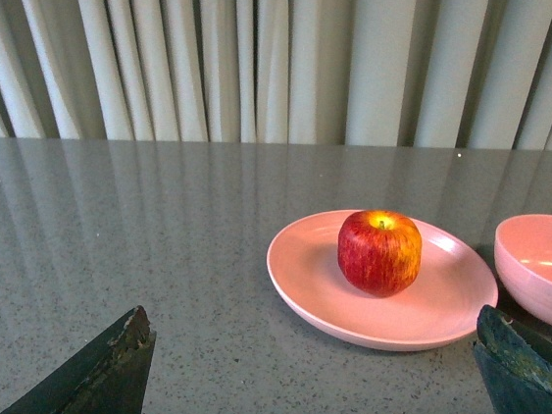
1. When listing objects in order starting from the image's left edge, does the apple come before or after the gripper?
After.
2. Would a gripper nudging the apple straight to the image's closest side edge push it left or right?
Right.
